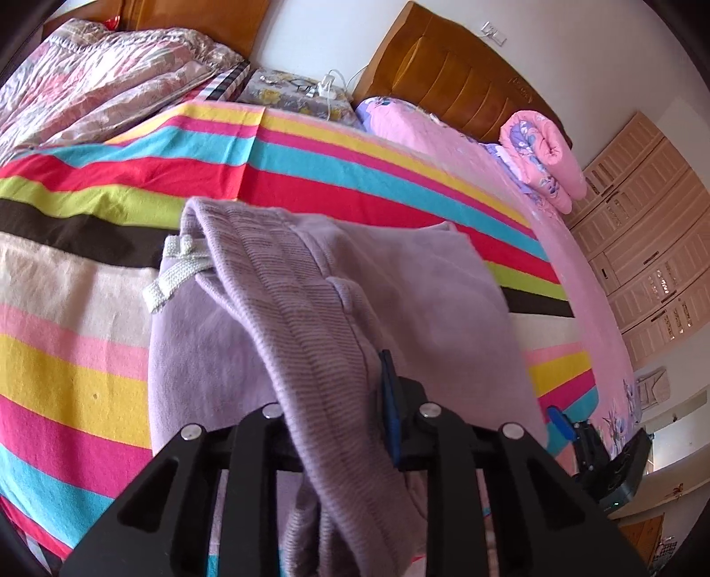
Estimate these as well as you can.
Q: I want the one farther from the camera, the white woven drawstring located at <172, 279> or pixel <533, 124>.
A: Pixel <533, 124>, I'd say.
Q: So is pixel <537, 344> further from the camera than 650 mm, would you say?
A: Nope
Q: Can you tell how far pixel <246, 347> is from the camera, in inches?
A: Roughly 5.8 in from the viewpoint.
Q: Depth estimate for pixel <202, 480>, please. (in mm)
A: Around 53 mm.
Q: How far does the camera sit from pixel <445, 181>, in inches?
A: 18.8 in from the camera.
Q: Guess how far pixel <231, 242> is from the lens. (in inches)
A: That's 4.3 in.
